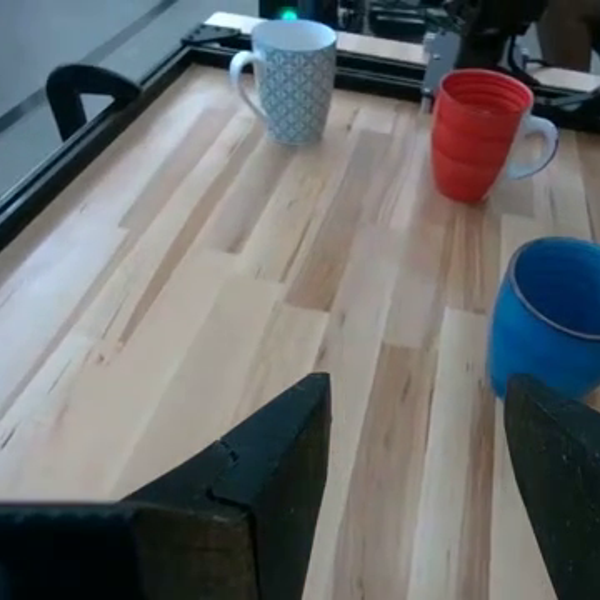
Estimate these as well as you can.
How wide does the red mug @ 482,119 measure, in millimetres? 114 millimetres.
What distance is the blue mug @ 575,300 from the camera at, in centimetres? 36.8 centimetres.
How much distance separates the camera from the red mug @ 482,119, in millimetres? 462 millimetres.
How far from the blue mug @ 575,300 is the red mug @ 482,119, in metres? 0.188 metres.
